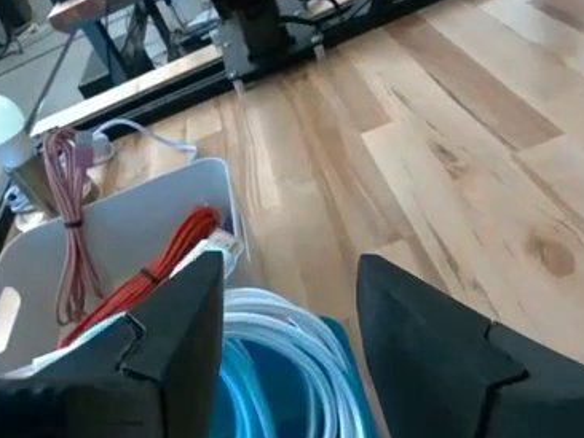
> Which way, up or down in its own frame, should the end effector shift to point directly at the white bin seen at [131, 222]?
Go down.
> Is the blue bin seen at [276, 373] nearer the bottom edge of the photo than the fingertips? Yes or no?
Yes.
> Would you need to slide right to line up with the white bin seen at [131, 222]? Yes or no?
no
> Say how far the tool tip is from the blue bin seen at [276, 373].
Around 176 mm, I'd say.
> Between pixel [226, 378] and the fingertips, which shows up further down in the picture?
Pixel [226, 378] is further down in the picture.
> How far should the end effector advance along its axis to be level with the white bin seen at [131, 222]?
It's 287 mm.
